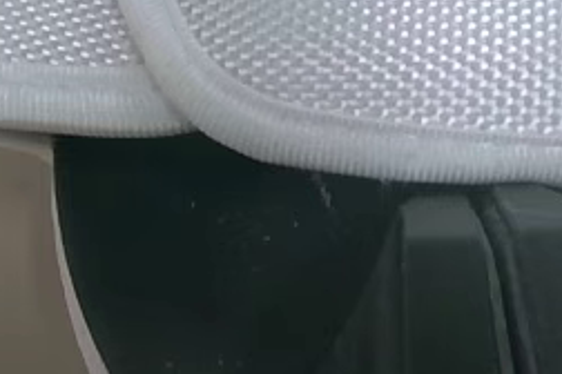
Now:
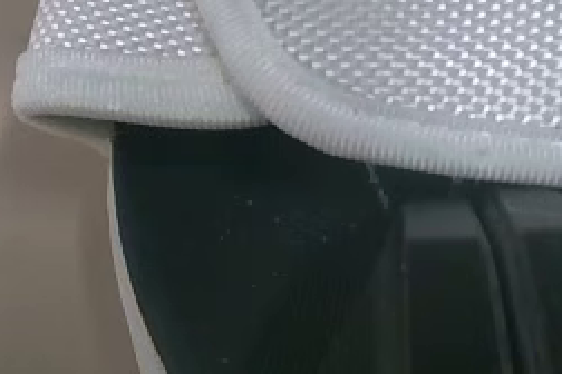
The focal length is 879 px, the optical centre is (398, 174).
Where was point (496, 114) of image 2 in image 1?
[421, 117]
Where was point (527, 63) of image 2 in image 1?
[450, 66]
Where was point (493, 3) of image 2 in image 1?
[417, 7]
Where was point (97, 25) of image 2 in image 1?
[22, 35]
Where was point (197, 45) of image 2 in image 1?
[124, 53]
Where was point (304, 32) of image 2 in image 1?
[229, 39]
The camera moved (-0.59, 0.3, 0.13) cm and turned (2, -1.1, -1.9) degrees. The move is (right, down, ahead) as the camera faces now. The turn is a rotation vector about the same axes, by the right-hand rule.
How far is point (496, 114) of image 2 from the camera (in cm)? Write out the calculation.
Match in image 1: (421, 117)
Lens distortion: small
With the camera's turn undone = (421, 117) rotated by (-2, 1.1, 1.9) degrees = (439, 149)
Disparity in x = 439 - 496 = -57 px
Pixels from centre = 439 - 398 = 41 px
Depth = (focal length * move right - pixels from centre * move ahead) / disparity = (879 * (-0.59) - 41 * 0.13) / (-57) = (-518.61 - 5.33) / (-57) = -523.94 / (-57) = 9.2 cm
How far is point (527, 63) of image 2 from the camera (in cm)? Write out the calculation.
Match in image 1: (450, 66)
Lens distortion: small
With the camera's turn undone = (450, 66) rotated by (-2, 1.1, 1.9) degrees = (470, 99)
Disparity in x = 470 - 527 = -57 px
Pixels from centre = 470 - 398 = 72 px
Depth = (focal length * move right - pixels from centre * move ahead) / disparity = (879 * (-0.59) - 72 * 0.13) / (-57) = (-518.61 - 9.36) / (-57) = -527.97 / (-57) = 9.3 cm
